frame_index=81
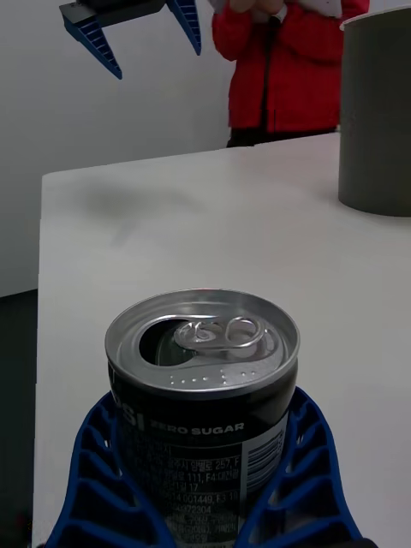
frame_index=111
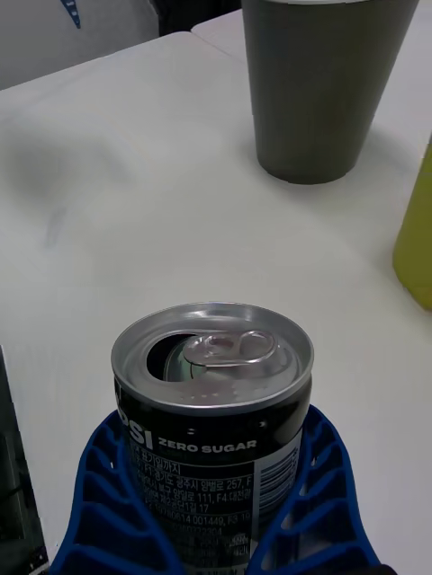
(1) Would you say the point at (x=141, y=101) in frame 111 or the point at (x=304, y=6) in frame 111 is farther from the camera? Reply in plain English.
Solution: The point at (x=141, y=101) in frame 111 is further away.
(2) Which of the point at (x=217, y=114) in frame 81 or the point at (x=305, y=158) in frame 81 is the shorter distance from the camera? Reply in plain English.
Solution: It looks like the point at (x=305, y=158) in frame 81 is nearer.
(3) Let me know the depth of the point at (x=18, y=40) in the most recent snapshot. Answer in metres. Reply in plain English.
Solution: About 1.32 m from the camera.
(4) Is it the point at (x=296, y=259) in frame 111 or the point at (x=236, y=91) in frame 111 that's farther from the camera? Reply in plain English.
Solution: That's the point at (x=236, y=91) in frame 111.
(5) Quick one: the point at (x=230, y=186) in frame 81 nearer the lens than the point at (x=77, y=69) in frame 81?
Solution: yes
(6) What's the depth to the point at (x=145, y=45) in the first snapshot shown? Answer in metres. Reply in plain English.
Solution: That's 1.51 m.
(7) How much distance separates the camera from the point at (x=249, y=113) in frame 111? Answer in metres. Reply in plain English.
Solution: Around 0.64 m.
